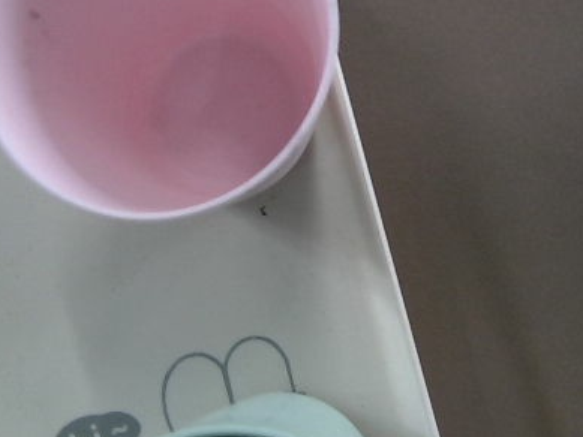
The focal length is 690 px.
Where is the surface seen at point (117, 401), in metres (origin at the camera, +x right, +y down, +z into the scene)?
(-0.055, 0.059, 0.224)

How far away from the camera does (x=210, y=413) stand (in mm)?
220

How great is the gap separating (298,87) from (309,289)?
2.52 inches

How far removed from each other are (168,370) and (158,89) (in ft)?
0.295

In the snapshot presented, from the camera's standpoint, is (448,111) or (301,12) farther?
(448,111)

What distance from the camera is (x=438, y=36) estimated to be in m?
0.222

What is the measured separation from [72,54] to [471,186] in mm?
124

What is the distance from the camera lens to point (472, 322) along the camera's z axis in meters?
0.217

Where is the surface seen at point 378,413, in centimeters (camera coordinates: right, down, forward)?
(2.7, 6.1, 21.6)

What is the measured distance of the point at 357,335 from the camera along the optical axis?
217mm

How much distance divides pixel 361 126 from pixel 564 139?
6.4cm

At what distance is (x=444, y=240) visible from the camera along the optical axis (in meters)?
0.219

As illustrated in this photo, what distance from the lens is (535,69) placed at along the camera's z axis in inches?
8.60

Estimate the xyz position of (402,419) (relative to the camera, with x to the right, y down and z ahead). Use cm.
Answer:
(3.4, 6.2, 21.5)

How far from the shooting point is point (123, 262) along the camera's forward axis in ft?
0.739

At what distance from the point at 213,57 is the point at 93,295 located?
8.6cm

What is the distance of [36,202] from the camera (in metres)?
0.228

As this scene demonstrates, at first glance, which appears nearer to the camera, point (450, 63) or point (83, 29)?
point (83, 29)

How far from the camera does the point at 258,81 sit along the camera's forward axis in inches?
8.67

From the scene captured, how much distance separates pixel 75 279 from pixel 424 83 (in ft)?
0.425

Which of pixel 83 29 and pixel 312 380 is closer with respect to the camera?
pixel 83 29
